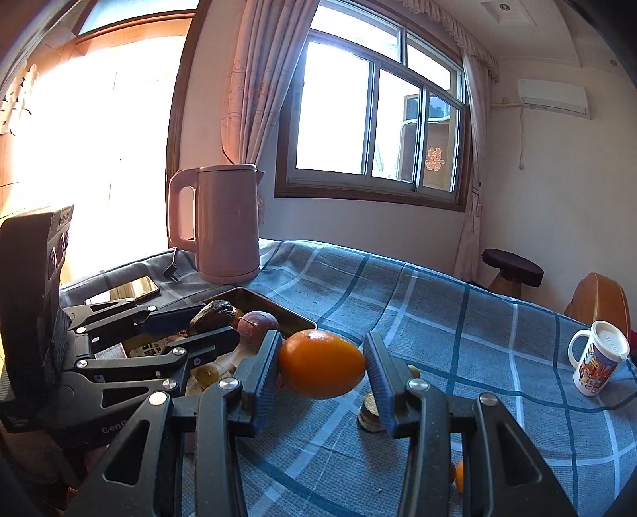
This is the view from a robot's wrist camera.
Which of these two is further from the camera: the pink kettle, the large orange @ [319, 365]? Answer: the pink kettle
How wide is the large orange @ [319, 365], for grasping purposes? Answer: 3.9 cm
